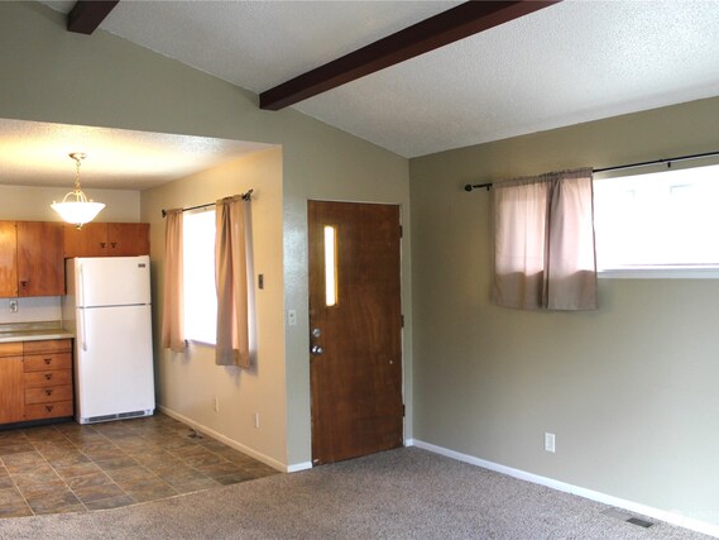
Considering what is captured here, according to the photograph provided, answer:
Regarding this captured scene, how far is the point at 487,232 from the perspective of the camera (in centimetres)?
478

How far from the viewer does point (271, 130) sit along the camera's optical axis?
186 inches

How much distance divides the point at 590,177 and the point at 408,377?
7.41 feet

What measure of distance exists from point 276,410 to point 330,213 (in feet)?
5.02

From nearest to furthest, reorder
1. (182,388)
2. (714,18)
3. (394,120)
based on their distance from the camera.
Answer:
1. (714,18)
2. (394,120)
3. (182,388)

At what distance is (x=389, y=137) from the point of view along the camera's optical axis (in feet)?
16.7

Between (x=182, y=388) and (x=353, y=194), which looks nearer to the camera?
(x=353, y=194)

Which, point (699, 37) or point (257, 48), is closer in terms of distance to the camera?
point (699, 37)

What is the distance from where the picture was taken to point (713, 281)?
3.56 m

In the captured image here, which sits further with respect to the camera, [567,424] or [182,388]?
[182,388]

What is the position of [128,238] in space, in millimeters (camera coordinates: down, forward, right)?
(-331, 6933, -2425)

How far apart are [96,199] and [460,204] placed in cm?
413

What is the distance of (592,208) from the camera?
13.3 ft

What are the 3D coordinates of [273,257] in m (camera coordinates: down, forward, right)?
(-0.09, 4.89, -0.64)

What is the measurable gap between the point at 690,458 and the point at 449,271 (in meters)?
2.10

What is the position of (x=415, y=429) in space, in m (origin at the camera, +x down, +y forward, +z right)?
(1.31, 5.46, 0.46)

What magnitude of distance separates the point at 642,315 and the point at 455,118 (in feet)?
5.76

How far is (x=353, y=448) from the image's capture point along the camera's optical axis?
5148mm

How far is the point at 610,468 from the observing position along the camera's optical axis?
403 centimetres

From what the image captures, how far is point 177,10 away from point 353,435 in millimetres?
3247

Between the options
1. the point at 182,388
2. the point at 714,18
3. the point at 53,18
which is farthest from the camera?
the point at 182,388

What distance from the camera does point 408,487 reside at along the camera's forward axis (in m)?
4.44

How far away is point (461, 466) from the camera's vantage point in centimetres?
488
